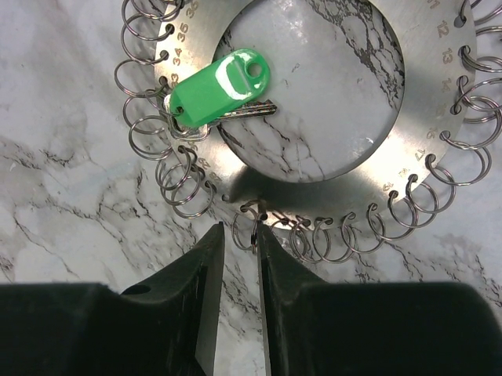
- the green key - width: 0.8 in
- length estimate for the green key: 1.9 in
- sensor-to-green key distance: 5.4 in
